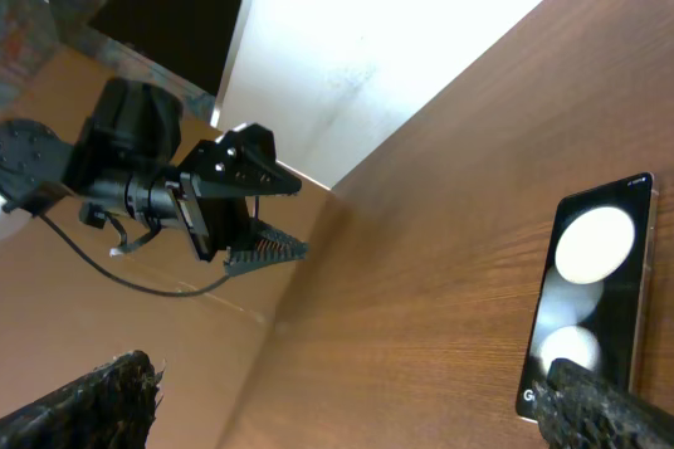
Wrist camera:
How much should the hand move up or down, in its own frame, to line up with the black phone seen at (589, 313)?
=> Down by 8.0 centimeters
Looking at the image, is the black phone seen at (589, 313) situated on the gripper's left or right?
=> Right
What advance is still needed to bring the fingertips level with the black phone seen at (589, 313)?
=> 13.1 centimeters
